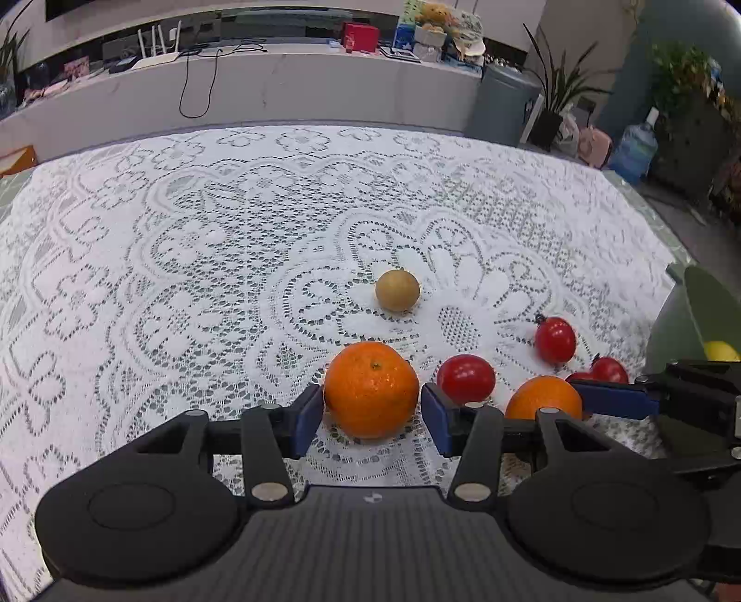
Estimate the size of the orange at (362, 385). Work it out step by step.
Actual size ≈ 4.3 cm
Opposite edges: (333, 359), (406, 425)
Size in the image = √((406 − 333)² + (425 − 359)²) = 98 px
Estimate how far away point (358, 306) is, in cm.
22.0
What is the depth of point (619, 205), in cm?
42.7
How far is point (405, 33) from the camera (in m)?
1.21
